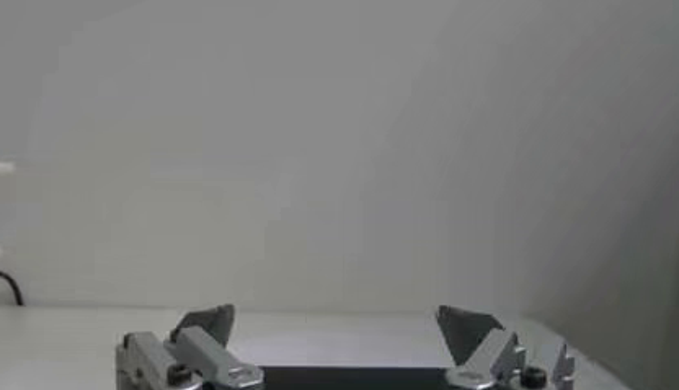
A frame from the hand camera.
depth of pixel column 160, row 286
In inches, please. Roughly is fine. 26 in.
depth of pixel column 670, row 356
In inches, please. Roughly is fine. 29 in.
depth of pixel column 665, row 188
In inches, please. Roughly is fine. 28 in.
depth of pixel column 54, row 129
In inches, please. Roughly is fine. 25 in.
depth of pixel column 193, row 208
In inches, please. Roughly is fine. 26 in.
